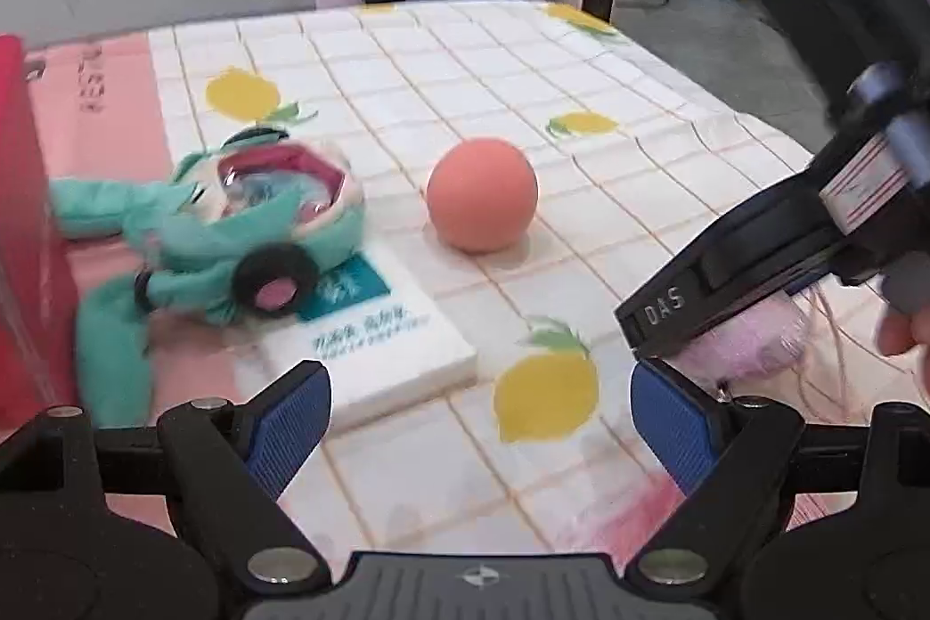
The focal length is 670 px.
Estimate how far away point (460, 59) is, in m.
0.458
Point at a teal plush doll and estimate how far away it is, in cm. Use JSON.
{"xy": [246, 227], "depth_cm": 22.4}
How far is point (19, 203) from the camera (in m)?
0.153
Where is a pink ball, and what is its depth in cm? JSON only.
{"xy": [484, 183], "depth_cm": 27.9}
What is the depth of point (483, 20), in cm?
52.4
